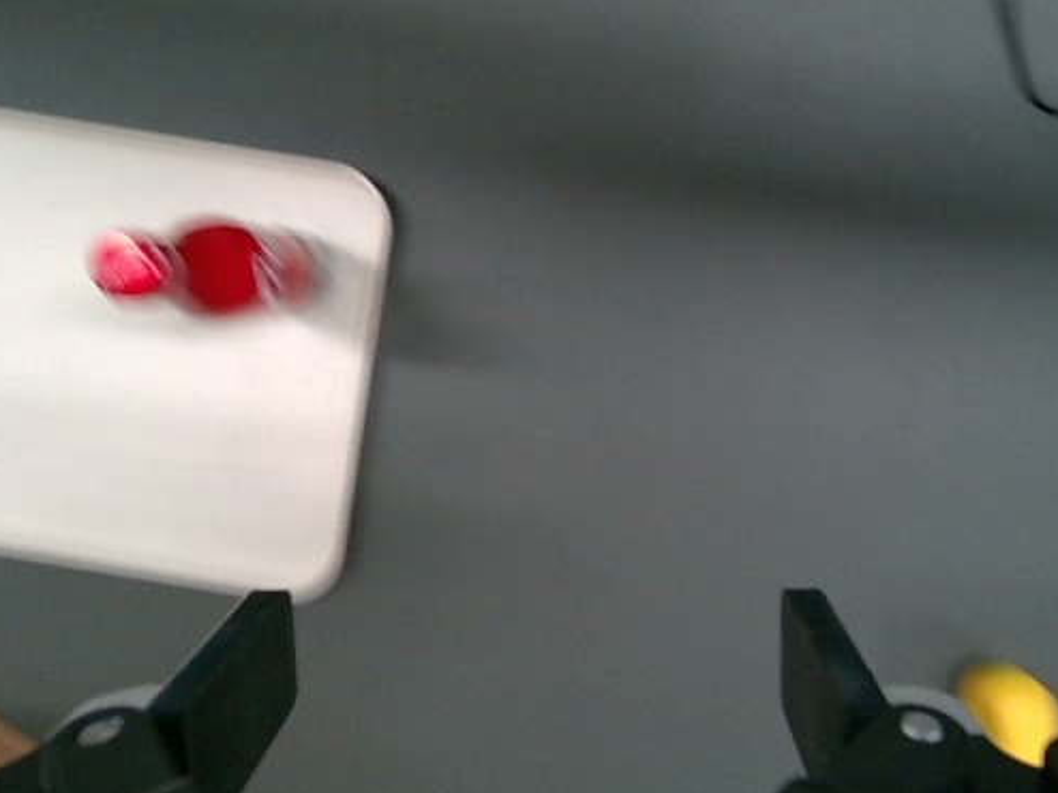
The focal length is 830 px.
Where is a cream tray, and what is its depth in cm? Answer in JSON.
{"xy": [101, 451], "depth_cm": 50.6}
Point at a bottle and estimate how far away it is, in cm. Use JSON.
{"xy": [206, 268], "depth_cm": 37.7}
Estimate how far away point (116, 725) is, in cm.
9.7
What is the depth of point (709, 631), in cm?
51.9
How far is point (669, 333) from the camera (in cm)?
51.3
